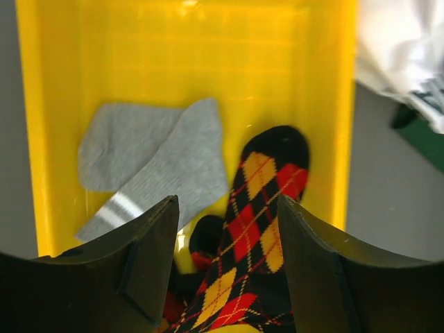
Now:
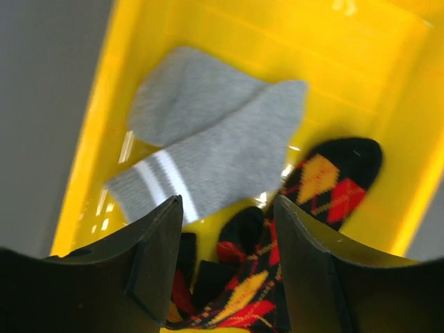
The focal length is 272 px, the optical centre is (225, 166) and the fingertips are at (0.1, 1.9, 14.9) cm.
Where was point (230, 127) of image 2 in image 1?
[165, 155]
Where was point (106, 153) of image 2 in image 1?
[65, 212]
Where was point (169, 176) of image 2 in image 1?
[130, 212]
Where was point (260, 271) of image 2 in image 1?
[229, 269]
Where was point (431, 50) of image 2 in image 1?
[316, 29]
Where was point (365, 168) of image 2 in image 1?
[298, 149]
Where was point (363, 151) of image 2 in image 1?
[288, 135]
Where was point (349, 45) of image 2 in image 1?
[245, 51]
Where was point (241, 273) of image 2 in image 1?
[209, 276]
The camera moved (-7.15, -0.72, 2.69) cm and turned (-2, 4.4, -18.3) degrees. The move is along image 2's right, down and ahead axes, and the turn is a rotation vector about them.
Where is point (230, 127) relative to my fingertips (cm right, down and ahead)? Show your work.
Match in image 1: (165, 155)
Lens distortion: small
Without the rotation = (165, 155) rotated by (2, -4.4, 18.3) degrees = (151, 123)
Disparity in x = 151 - 230 = -79 px
Pixels from centre = 151 - 225 = -74 px
Depth = (focal length · move right - pixels from centre · move ahead) / disparity = (272 · (-7.15) - (-74) · 2.69) / (-79) = (-1944.8 - (-199.06)) / (-79) = -1745.74 / (-79) = 22.1 cm
Right of the camera = (x - centre x) · depth / focal length = (230 - 225) · 22.1 / 272 = 0.4 cm
Down from the camera = (y - centre y) · depth / focal length = (127 - 166) · 22.1 / 272 = -3.2 cm
From the fingertips = (right, down, depth) - fingertips = (0.4, -3.2, 22.1) - (0.1, 1.9, 14.9) = (0.3, -5.1, 7.2) cm
Between the fingers? no
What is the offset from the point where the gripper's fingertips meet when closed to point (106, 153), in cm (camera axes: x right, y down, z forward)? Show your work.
Match in image 1: (65, 212)
Lens distortion: small
Without the rotation = (65, 212) rotated by (2, -4.4, 18.3) degrees = (31, 146)
Disparity in x = 31 - 106 = -75 px
Pixels from centre = 31 - 225 = -194 px
Depth = (focal length · move right - pixels from centre · move ahead) / disparity = (272 · (-7.15) - (-194) · 2.69) / (-75) = (-1944.8 - (-521.86)) / (-75) = -1422.94 / (-75) = 19.0 cm
Right of the camera = (x - centre x) · depth / focal length = (106 - 225) · 19.0 / 272 = -8.3 cm
Down from the camera = (y - centre y) · depth / focal length = (153 - 166) · 19.0 / 272 = -0.9 cm
From the fingertips = (right, down, depth) - fingertips = (-8.3, -0.9, 19.0) - (0.1, 1.9, 14.9) = (-8.4, -2.8, 4.1) cm
Between the fingers? no
